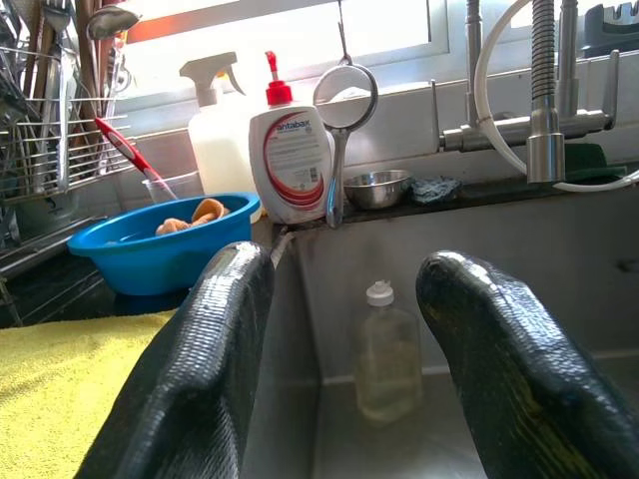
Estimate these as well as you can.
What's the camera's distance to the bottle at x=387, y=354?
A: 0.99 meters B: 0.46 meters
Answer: B
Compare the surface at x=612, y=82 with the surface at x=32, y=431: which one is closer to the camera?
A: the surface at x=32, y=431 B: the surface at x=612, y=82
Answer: A
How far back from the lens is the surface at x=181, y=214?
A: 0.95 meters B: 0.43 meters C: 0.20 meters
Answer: B
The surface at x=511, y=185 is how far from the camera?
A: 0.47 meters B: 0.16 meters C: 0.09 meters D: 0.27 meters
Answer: A
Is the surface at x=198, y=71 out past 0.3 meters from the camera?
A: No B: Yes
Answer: B
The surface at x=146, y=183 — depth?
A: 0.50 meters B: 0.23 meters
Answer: A
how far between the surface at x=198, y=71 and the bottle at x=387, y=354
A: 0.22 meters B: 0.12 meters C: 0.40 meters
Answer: C
